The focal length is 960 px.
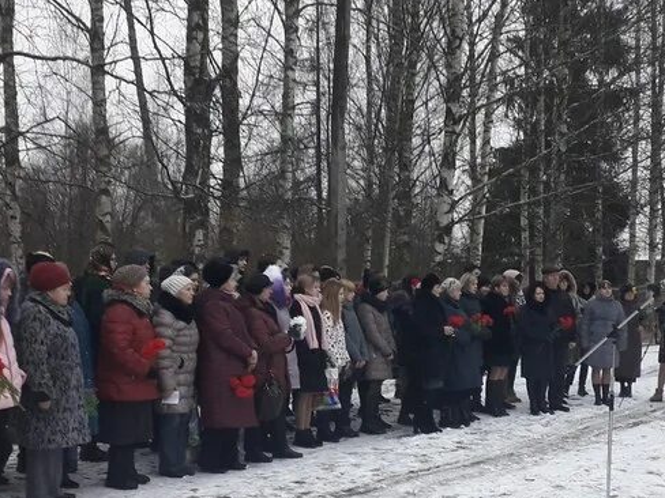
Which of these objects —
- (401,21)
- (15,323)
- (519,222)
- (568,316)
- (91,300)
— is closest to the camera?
(15,323)

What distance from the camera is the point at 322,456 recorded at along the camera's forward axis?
10.1 meters

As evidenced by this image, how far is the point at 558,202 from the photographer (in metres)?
22.5

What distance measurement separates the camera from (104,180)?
50.2 ft

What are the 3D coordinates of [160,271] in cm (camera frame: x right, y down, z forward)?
(-205, 28, 1173)

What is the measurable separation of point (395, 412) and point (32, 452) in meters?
6.90

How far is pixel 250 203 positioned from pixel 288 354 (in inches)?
221

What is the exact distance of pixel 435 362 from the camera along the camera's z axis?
11809mm

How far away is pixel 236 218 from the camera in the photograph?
15.6 m

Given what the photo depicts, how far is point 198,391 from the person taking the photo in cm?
930

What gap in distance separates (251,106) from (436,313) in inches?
314

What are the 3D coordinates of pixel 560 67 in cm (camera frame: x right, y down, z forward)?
(448, -355, 1884)

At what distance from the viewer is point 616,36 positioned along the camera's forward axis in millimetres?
19701

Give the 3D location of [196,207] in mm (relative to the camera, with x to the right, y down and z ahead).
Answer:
(-1950, -588, 14255)

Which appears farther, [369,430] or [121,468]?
[369,430]

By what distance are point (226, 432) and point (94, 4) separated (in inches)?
311

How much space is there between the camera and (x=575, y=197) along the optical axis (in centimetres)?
2572

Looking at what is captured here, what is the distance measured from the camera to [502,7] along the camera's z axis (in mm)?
17916

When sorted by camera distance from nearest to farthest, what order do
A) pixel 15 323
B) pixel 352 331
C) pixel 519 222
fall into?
pixel 15 323 < pixel 352 331 < pixel 519 222

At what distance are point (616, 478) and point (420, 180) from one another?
41.1 feet

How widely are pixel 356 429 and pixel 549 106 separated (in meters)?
13.1

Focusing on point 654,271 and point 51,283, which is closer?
point 51,283
